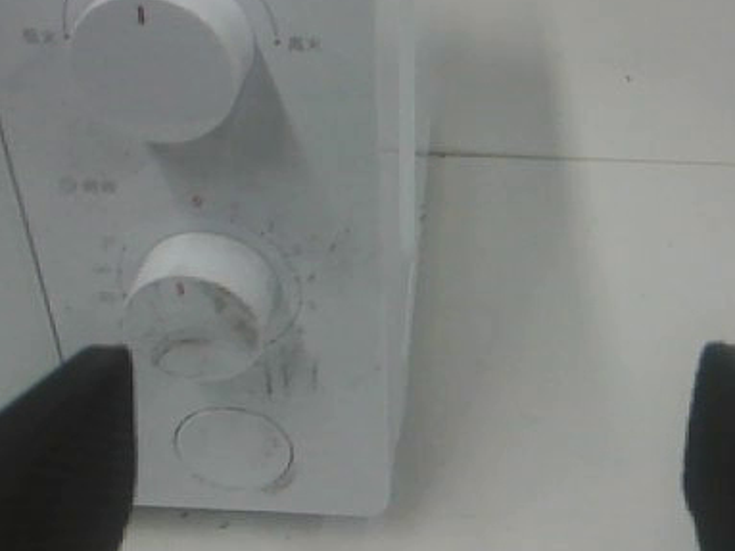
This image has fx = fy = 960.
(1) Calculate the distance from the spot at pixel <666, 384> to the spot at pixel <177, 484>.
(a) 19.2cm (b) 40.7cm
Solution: a
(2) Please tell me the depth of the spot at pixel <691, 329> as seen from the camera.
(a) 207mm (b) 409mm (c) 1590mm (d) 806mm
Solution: b
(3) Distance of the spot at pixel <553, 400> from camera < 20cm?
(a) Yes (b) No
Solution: b
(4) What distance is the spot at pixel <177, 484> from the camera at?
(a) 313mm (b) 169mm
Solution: a
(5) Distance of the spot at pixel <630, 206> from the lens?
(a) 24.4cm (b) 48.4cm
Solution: b
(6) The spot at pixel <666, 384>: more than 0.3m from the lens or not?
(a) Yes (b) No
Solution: a
